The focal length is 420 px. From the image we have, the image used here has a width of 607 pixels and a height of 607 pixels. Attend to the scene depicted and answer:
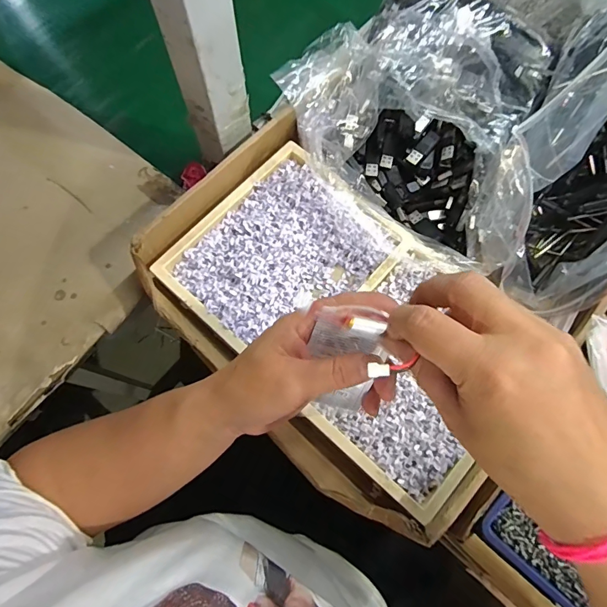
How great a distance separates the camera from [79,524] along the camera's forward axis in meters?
0.291

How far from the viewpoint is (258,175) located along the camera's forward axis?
0.423m

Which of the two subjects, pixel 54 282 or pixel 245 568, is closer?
pixel 245 568

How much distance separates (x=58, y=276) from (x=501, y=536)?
18.13 inches

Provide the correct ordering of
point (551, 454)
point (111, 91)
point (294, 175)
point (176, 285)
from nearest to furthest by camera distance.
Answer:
point (551, 454) < point (176, 285) < point (294, 175) < point (111, 91)

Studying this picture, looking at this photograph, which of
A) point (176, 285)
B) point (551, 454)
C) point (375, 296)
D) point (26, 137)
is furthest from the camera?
point (26, 137)

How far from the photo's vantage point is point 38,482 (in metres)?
0.288

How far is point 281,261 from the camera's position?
0.393 m

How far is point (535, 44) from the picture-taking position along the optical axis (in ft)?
1.383

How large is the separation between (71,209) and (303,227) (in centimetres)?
25.2

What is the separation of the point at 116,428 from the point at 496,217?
0.349 m

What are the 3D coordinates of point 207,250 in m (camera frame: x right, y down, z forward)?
(-0.093, -0.051, 0.404)

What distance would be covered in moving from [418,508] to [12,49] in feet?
2.212

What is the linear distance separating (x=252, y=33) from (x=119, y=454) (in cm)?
54.4

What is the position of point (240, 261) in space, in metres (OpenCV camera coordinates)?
(-0.059, -0.039, 0.390)

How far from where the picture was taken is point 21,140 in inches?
18.50

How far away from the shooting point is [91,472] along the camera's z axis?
0.932 feet

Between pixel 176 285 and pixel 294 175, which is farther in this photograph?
pixel 294 175

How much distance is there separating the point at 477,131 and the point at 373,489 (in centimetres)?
32.2

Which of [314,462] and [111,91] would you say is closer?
[314,462]

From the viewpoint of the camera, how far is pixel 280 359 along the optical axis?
0.817 feet

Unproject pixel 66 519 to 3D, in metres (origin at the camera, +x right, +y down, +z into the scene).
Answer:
(-0.162, 0.148, 0.287)

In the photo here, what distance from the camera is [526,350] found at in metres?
0.171
